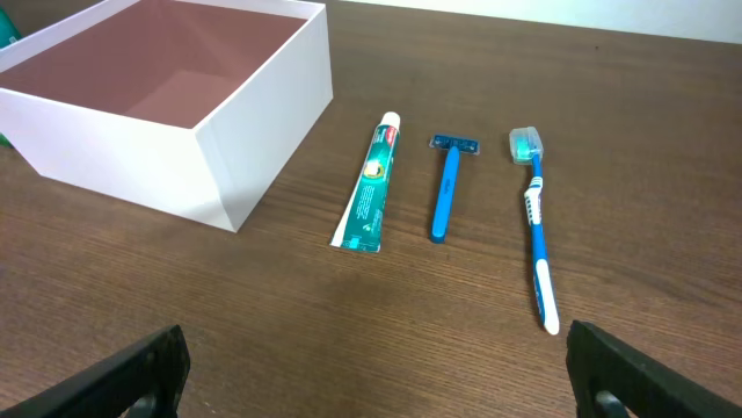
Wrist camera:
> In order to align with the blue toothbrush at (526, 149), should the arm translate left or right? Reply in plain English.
The blue toothbrush at (526, 149) is positioned to the gripper's right.
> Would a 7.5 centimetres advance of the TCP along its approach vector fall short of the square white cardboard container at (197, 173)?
Yes.
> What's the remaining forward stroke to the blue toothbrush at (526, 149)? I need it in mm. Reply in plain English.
Moving straight along its axis, the tool tip reaches the level of the blue toothbrush at (526, 149) after 245 millimetres.
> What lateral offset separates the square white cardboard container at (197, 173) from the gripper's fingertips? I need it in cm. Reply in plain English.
Measured sideways from the fingers, the position of the square white cardboard container at (197, 173) is 10.7 centimetres to the left.
